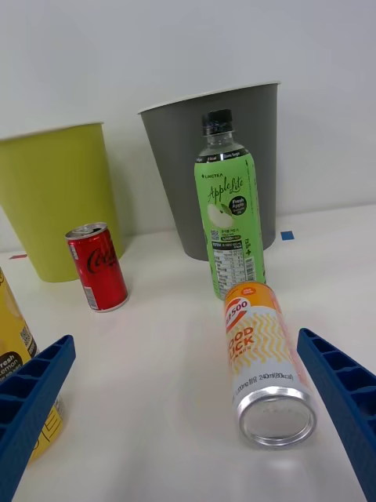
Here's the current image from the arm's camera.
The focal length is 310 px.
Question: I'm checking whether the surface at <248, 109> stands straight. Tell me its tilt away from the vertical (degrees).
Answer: 13

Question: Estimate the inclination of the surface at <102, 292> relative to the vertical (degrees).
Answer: 1

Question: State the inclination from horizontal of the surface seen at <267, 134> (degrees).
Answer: 84

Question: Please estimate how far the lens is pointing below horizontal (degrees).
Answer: 23

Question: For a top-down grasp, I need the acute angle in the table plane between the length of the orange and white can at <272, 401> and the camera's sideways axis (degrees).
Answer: 87

